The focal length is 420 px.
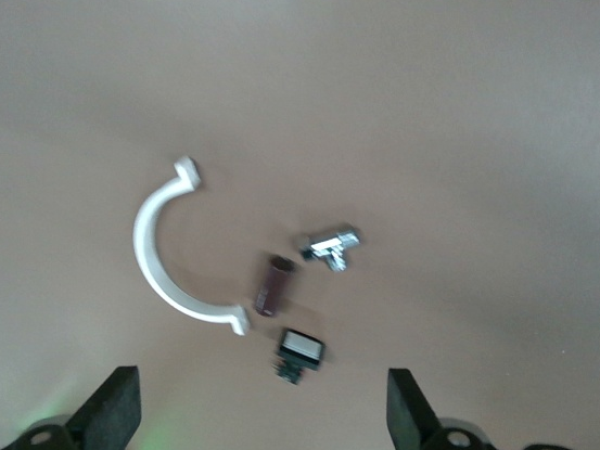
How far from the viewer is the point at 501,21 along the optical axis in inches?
13.71

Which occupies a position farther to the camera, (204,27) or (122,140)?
(122,140)

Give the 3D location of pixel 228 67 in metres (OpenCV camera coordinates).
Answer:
(-0.067, -0.147, 0.394)

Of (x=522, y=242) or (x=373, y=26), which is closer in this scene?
(x=373, y=26)

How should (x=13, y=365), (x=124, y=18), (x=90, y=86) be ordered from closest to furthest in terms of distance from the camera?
(x=124, y=18) < (x=90, y=86) < (x=13, y=365)

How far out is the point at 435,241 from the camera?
16.54 inches

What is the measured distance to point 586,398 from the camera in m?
0.453

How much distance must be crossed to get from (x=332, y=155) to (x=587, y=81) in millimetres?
220

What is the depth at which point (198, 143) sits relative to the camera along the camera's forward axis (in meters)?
0.424

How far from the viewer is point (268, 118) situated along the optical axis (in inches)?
15.92

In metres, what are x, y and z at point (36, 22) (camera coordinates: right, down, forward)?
(-0.259, -0.199, 0.407)

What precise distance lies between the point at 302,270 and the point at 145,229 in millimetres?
174

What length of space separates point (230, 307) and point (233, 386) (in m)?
0.117

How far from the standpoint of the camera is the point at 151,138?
1.411ft

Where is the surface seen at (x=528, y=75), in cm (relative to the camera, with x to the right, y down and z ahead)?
(19.3, -12.6, 35.8)

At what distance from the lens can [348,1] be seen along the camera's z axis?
0.360 m

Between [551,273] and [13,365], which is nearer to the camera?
[551,273]

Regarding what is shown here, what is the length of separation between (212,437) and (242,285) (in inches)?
9.64

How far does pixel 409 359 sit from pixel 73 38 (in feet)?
1.591

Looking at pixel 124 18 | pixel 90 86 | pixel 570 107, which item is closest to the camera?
pixel 570 107

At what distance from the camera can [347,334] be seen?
473 millimetres

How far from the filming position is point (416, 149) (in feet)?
1.289

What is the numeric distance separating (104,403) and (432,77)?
0.354 meters
